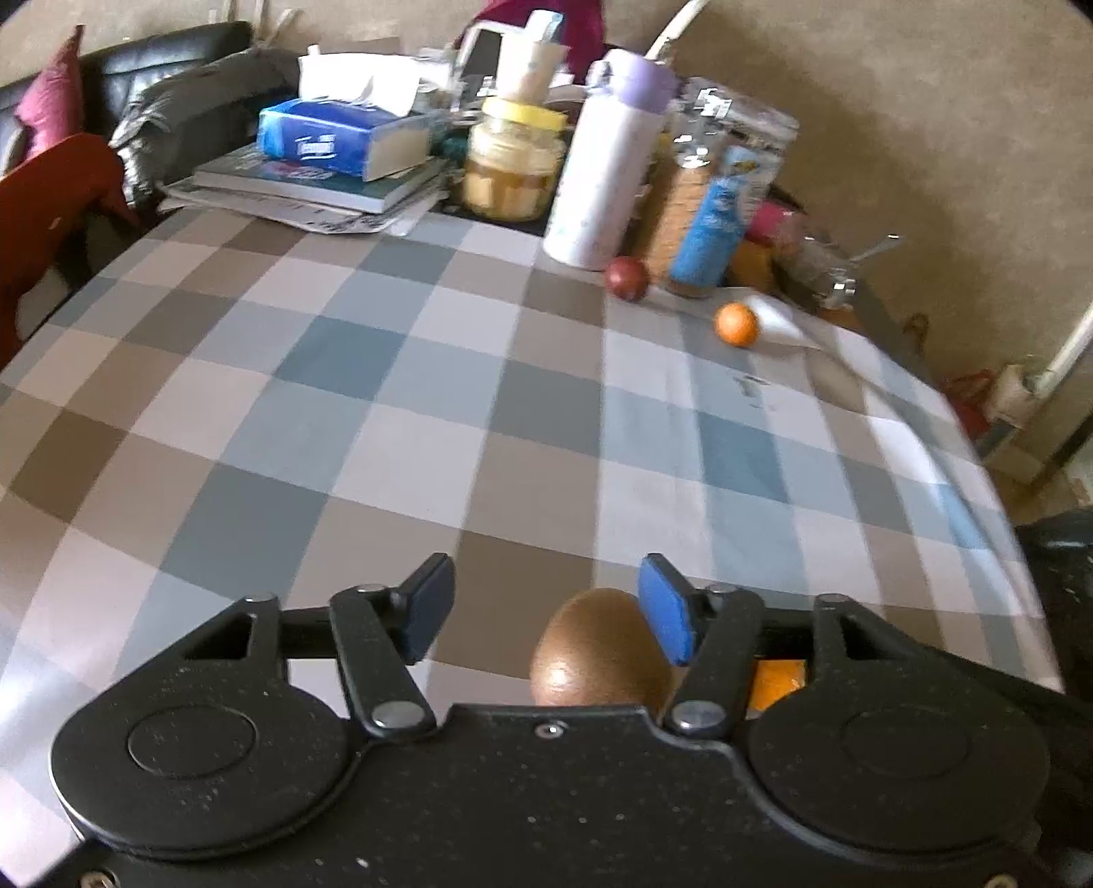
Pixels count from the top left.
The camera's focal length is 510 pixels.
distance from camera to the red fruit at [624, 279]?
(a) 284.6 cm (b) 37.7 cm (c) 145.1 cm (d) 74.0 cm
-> (b) 37.7 cm
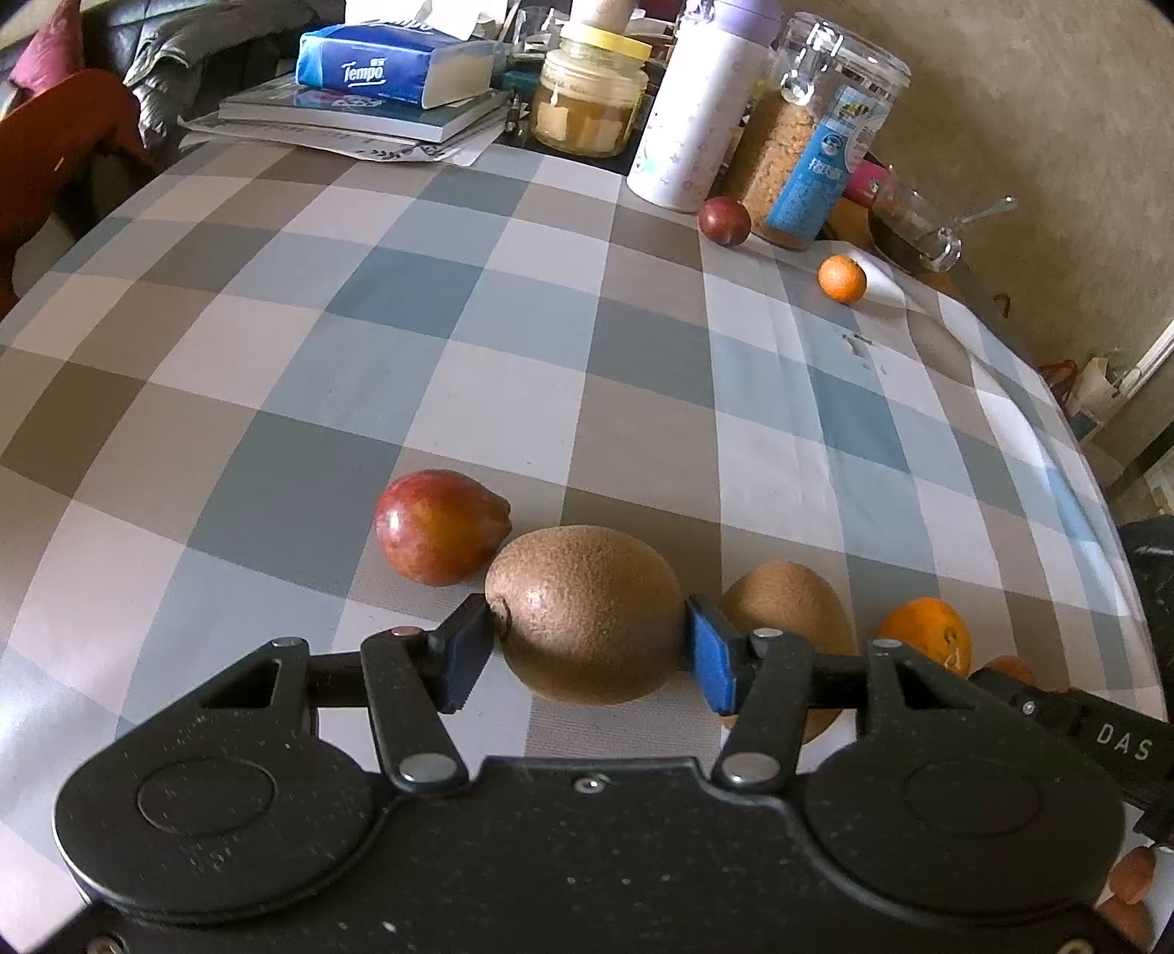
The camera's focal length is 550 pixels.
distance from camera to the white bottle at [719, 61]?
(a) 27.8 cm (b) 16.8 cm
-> (a) 27.8 cm
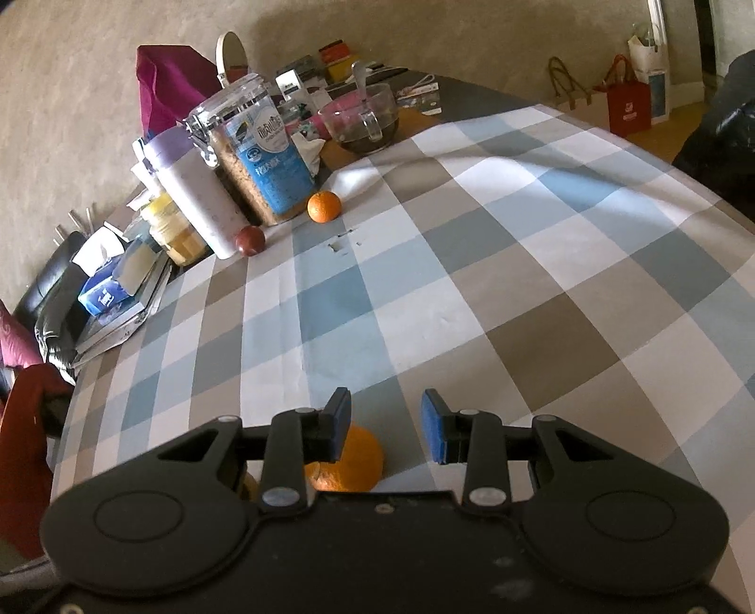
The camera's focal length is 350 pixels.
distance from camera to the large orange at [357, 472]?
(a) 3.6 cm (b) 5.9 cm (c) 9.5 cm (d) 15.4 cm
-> (d) 15.4 cm
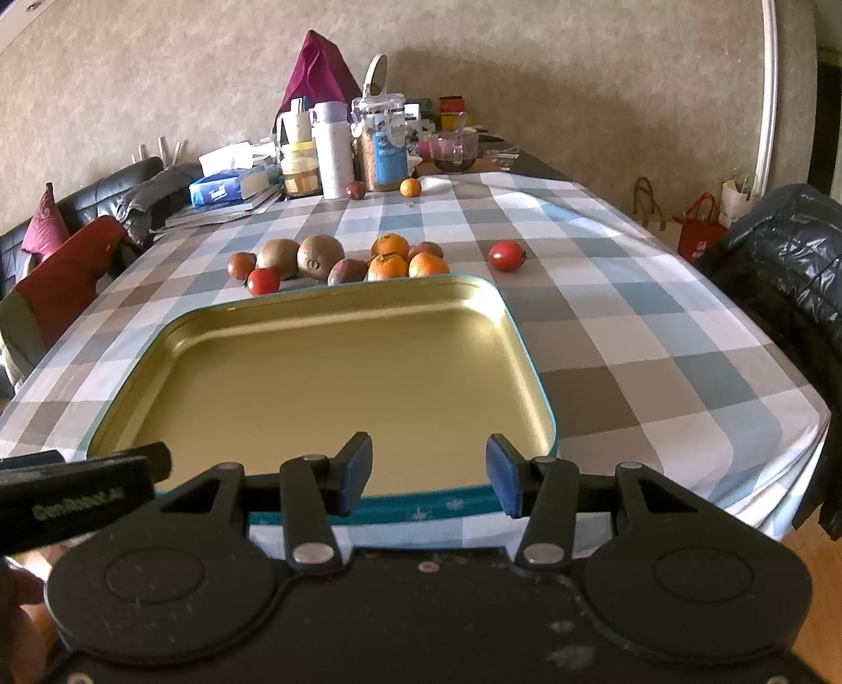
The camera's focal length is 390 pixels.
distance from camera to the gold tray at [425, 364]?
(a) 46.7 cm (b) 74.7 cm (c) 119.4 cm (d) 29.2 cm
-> (d) 29.2 cm
